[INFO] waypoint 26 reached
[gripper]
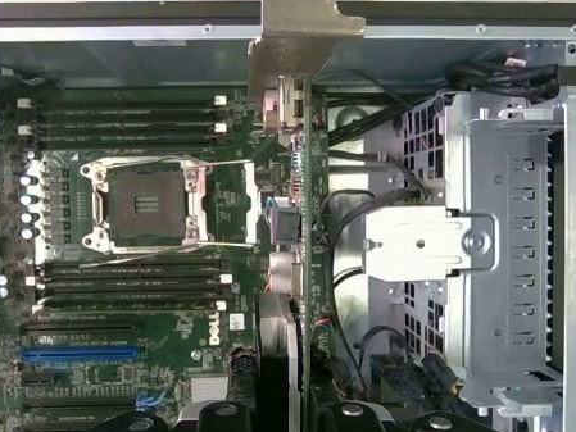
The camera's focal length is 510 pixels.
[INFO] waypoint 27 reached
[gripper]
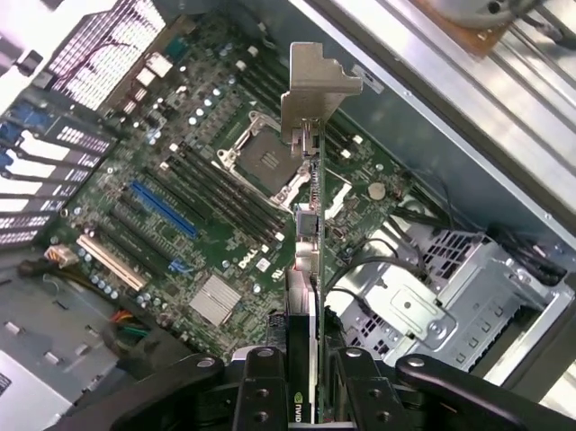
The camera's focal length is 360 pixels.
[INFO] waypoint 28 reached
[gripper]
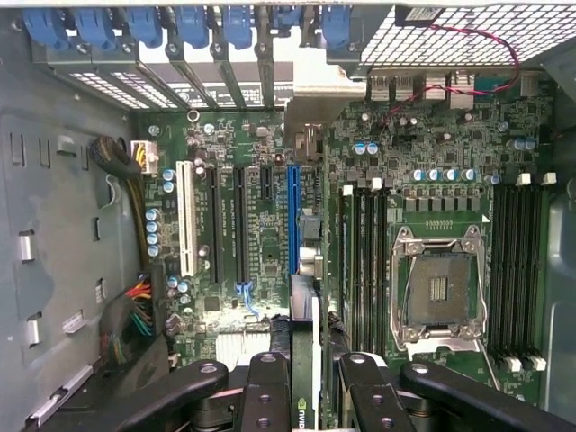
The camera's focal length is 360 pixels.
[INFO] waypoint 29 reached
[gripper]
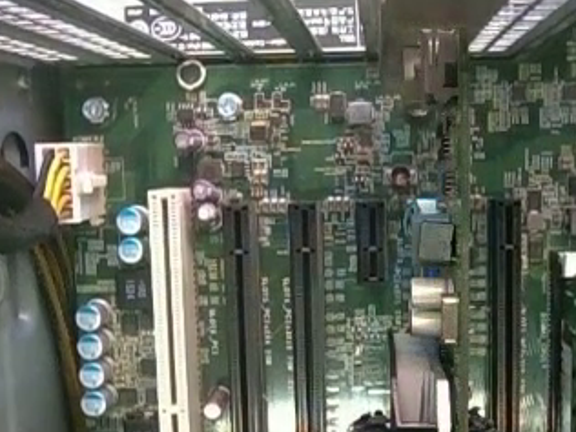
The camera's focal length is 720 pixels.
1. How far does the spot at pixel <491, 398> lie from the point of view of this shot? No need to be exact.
220 mm.
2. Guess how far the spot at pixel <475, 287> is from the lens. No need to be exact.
218 mm.
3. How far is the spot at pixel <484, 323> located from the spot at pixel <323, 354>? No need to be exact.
51 mm.
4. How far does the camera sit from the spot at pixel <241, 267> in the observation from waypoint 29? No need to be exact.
227 mm.
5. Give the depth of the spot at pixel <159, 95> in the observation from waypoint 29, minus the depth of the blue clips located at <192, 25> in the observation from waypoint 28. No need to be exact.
82 mm.
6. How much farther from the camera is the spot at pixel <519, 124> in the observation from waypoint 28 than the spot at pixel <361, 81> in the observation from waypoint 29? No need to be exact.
56 mm.
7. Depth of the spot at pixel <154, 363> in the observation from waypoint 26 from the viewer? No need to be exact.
394 mm.
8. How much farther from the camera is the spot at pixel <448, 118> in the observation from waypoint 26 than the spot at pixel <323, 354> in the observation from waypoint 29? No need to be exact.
102 mm.
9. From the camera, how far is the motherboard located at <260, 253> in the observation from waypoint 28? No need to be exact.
278 mm.
